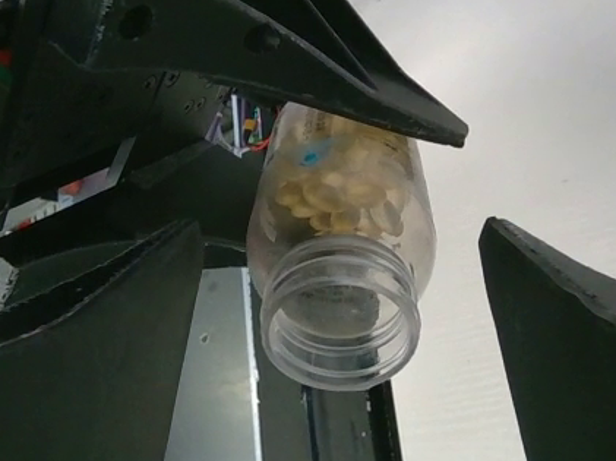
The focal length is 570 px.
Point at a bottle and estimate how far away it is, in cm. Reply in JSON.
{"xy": [341, 245], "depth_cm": 12.8}
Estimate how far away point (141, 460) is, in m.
0.104
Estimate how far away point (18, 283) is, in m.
0.134
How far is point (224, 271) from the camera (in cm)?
58.0
